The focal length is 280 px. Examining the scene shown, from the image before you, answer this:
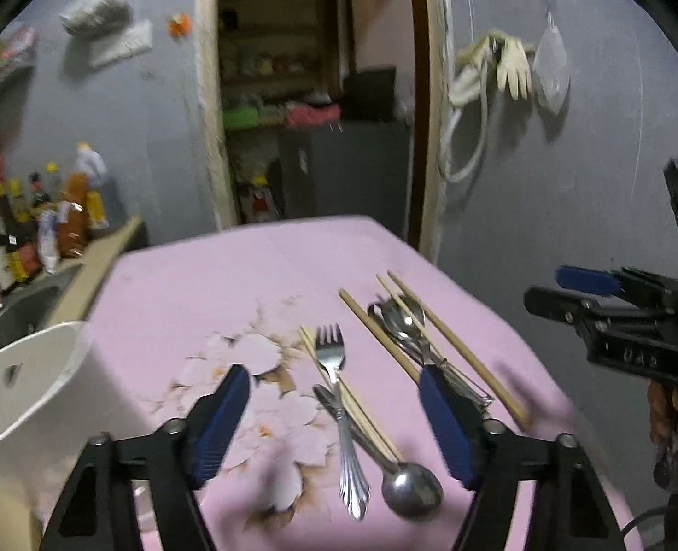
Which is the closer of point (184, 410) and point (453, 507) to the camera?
point (453, 507)

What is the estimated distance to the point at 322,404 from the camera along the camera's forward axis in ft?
0.645

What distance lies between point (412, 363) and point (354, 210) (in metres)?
1.089

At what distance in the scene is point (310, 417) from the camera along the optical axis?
18.6 cm

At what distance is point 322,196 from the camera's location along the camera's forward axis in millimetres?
1152

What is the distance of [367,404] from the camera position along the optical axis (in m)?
0.195

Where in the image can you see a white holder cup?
(17, 386)

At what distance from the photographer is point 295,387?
20.9 centimetres

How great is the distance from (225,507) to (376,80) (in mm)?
1481

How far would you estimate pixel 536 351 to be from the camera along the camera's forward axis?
722 millimetres

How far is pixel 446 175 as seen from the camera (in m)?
0.859

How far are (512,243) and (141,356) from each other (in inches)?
37.12

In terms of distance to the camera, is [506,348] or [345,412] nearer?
[345,412]

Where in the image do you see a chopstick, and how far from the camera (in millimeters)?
(349, 395), 203 millimeters

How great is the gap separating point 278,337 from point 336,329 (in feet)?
0.179

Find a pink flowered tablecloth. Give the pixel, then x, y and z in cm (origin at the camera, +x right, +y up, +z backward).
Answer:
[220, 289], at (-14.0, -1.5, -31.4)

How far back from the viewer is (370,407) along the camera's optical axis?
7.59 inches

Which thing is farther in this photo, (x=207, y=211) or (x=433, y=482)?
(x=207, y=211)

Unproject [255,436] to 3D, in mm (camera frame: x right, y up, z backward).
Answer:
(-58, -112, -169)

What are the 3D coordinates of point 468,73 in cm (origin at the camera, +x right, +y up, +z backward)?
(38.0, 60.2, -61.0)

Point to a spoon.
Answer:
(411, 489)
